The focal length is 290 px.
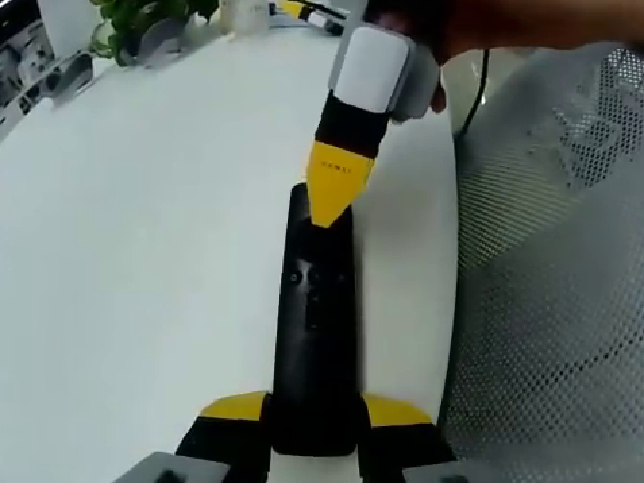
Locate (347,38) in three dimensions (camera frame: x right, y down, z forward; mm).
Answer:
(10, -75, 85)

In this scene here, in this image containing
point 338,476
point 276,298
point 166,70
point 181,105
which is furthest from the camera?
point 166,70

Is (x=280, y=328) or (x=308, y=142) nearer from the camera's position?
(x=280, y=328)

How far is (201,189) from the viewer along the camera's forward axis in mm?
194

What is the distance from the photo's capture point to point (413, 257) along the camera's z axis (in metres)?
0.16

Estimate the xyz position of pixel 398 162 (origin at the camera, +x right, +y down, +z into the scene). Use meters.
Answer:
(0.059, -0.061, 0.208)

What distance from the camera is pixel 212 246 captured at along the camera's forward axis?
0.550 feet

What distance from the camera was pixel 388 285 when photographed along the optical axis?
0.15m

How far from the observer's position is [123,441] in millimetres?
99

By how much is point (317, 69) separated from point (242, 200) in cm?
22.4

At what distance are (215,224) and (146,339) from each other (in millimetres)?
85

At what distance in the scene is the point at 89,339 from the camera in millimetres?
130

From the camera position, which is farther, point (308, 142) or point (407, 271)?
point (308, 142)

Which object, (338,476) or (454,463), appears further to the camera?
(338,476)

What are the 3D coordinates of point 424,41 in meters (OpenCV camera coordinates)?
(0.040, -0.077, 0.085)

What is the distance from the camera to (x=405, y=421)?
7.9 cm

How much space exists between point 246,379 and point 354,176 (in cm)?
10.9

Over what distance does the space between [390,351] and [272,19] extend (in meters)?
0.58

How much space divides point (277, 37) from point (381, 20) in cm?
43.4

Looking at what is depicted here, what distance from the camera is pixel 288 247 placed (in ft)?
0.50

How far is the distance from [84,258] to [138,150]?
0.398 feet

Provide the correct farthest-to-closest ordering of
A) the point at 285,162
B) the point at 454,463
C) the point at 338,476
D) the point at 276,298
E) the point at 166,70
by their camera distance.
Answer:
the point at 166,70, the point at 285,162, the point at 276,298, the point at 338,476, the point at 454,463

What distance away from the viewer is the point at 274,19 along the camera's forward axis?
0.43 meters
